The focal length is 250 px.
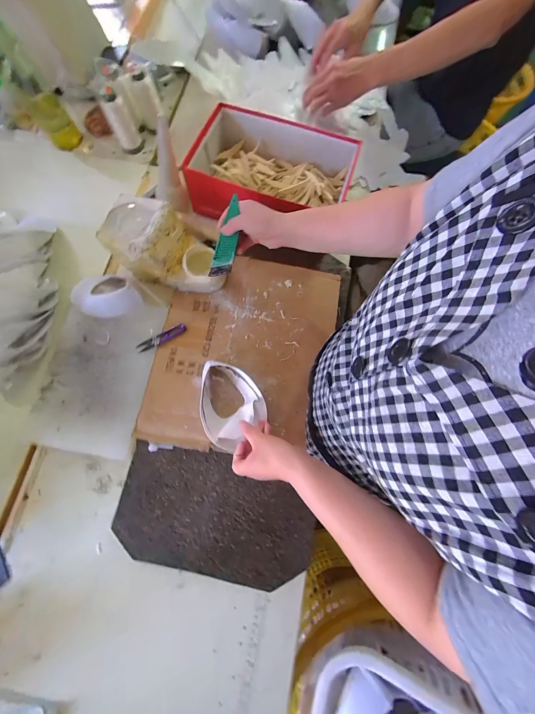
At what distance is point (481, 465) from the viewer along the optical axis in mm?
158

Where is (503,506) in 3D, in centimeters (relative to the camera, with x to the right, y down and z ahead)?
(13.2, 8.4, 14.2)

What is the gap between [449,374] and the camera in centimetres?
17.7

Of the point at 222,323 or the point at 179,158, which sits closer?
the point at 222,323

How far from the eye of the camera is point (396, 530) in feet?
0.98

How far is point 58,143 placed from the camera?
685 mm

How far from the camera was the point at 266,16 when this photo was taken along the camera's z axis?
25.21 inches

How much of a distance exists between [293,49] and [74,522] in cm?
122.9

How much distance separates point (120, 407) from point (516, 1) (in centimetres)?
111.2

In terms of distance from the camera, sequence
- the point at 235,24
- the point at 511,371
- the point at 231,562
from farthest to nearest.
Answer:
the point at 235,24 → the point at 231,562 → the point at 511,371

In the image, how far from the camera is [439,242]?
0.725 feet

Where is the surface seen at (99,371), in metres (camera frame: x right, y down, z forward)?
(-0.327, 0.027, 0.493)

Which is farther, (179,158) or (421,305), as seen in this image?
(179,158)

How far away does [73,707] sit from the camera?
38.6 centimetres

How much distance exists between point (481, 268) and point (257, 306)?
1.227 feet

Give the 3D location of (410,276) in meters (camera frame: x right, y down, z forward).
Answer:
(0.134, -0.076, 0.239)

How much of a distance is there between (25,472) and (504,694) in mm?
677

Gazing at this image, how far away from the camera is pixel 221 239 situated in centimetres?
45.8

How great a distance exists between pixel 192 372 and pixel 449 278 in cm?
41.4

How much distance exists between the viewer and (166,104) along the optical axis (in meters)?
0.70

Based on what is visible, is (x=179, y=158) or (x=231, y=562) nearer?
(x=231, y=562)

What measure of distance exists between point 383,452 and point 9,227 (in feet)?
2.79

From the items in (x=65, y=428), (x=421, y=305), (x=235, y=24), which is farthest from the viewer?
(x=235, y=24)
